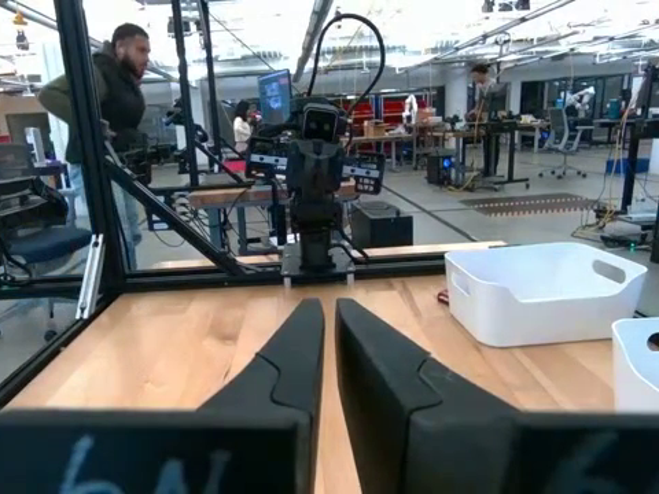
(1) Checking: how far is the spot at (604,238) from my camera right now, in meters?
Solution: Roughly 3.97 meters
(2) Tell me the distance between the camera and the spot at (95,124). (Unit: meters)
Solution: Roughly 0.69 meters
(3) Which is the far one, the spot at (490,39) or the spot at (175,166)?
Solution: The spot at (490,39)
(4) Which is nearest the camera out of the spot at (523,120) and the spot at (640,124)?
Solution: The spot at (640,124)
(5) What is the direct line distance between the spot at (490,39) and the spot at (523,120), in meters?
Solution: Roughly 1.01 meters
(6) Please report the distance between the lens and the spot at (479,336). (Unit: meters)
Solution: Roughly 0.55 meters
